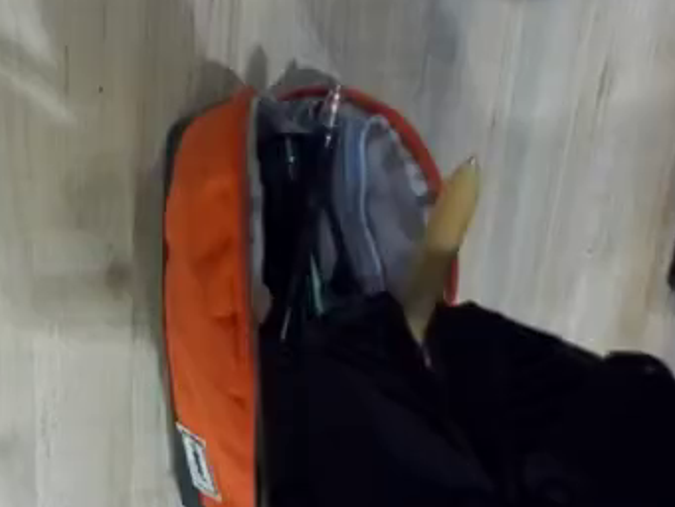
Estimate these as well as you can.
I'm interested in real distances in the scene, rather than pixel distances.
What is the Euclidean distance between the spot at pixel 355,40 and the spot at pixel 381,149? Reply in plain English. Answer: Looks like 3.0 in.
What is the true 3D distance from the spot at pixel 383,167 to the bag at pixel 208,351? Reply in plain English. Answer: Around 4.0 in.
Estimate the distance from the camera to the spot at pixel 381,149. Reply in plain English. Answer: Close to 11.6 in.
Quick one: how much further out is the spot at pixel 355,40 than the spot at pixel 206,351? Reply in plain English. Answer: Looks like 2.8 in.
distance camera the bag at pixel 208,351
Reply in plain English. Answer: Depth: 10.6 in.
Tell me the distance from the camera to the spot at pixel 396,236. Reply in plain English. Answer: Around 12.2 in.
